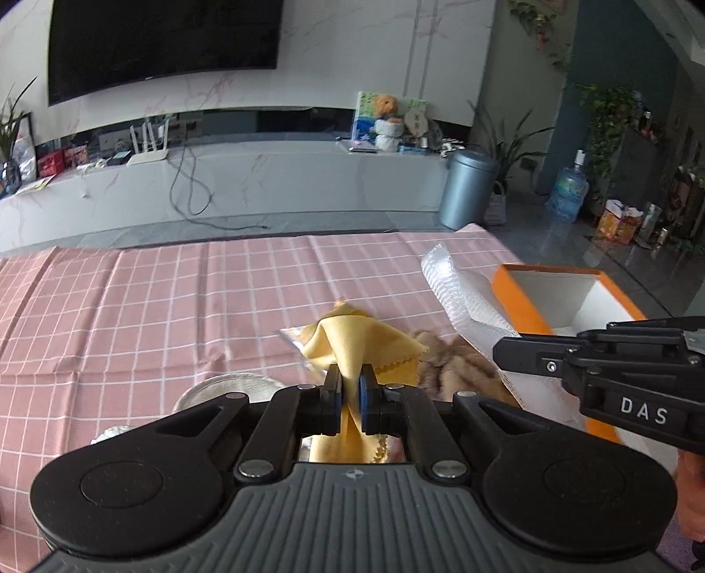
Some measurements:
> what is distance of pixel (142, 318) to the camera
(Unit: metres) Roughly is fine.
0.4
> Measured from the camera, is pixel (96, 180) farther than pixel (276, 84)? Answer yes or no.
no
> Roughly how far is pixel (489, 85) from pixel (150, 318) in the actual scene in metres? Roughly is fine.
2.1
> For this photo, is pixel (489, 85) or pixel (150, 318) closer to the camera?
pixel (150, 318)
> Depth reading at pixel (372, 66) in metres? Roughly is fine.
1.4
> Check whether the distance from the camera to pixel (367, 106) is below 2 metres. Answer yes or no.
yes
